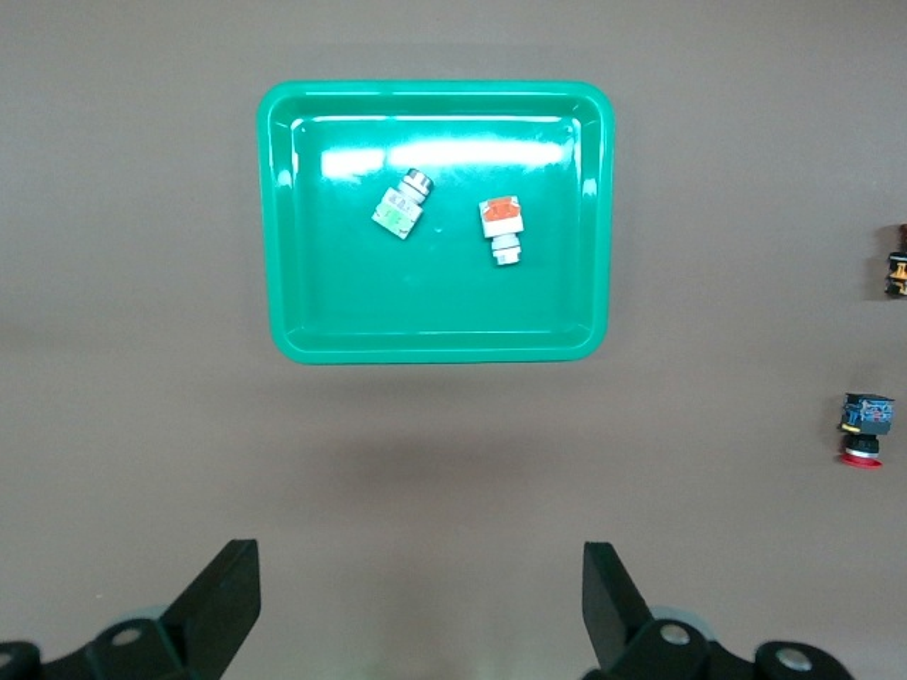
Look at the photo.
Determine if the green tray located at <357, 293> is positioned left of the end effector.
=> yes
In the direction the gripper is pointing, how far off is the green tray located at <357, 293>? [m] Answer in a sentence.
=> The fingertips would draw level with the green tray located at <357, 293> after a forward move of 0.406 m.
